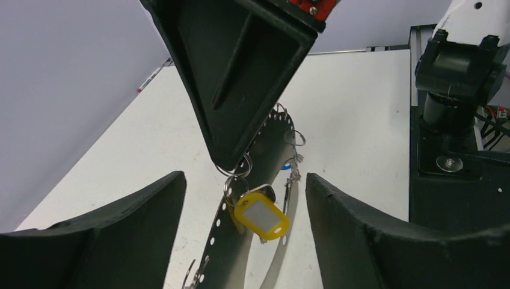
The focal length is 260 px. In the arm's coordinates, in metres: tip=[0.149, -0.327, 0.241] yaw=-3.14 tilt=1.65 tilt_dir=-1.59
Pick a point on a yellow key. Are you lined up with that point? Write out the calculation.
Yellow key: pixel (259, 215)
Going straight down, the gripper lands at: (244, 177)
Error right in the picture ≈ 0.003 m
Error up in the picture ≈ -0.013 m
Picture right, in the arm's axes = (cos(yaw), sin(yaw)) = (cos(-3.14), sin(-3.14)) = (-1.000, -0.002)
Picture up, in the arm's axes = (-sin(yaw), cos(yaw)) = (0.002, -1.000)
Move = error right * picture right + error up * picture up = 0.003 * (-1.000, -0.002) + (-0.013) * (0.002, -1.000) = (-0.003, 0.013) m
New position = tip + move = (0.149, -0.327) + (-0.003, 0.013) = (0.146, -0.314) m
Length of the move = sqrt((-0.003)^2 + 0.013^2) = 0.013 m
Lined up (within 0.02 m)? 0.013 < 0.02, so yes
